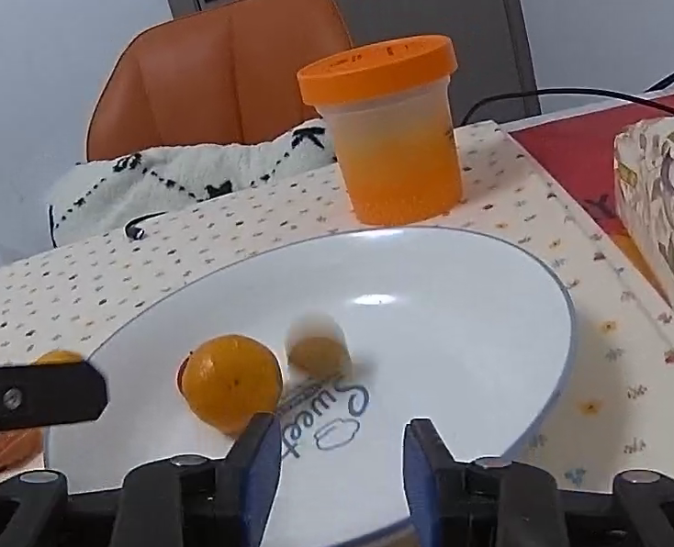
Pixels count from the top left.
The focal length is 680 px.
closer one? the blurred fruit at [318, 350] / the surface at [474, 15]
blurred fruit at [318, 350]
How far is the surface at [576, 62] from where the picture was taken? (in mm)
1490
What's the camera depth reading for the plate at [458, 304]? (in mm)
294
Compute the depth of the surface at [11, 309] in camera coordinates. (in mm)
495
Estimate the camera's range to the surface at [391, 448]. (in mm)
245
